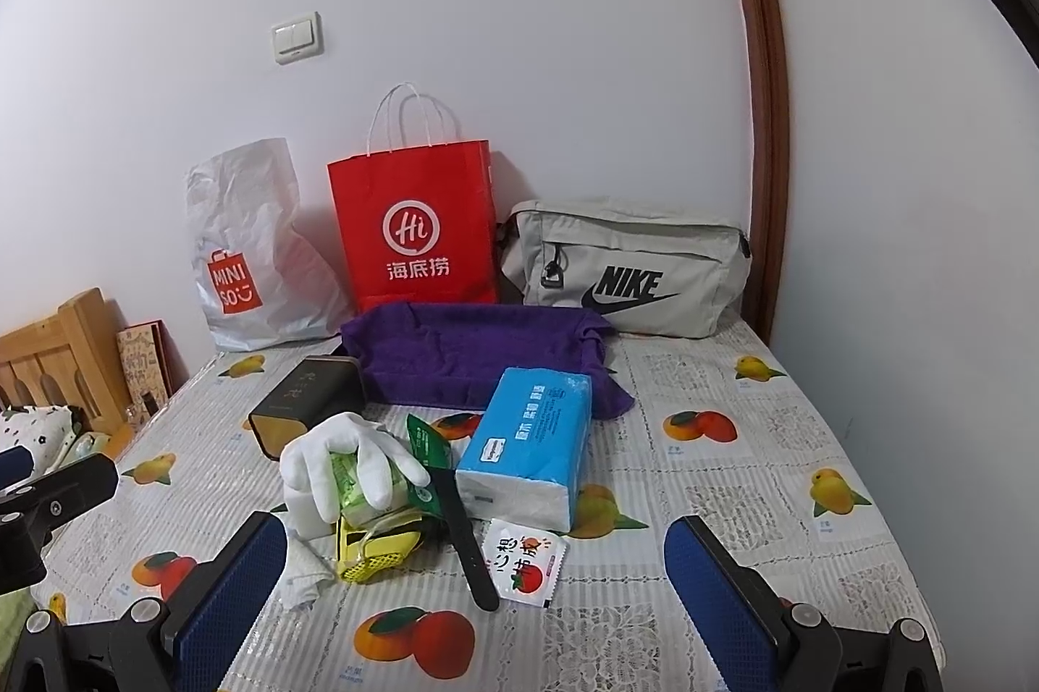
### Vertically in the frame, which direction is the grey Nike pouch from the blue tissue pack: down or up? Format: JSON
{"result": "up"}

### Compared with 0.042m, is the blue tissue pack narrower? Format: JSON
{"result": false}

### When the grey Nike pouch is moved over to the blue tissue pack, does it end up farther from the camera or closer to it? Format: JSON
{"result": "closer"}

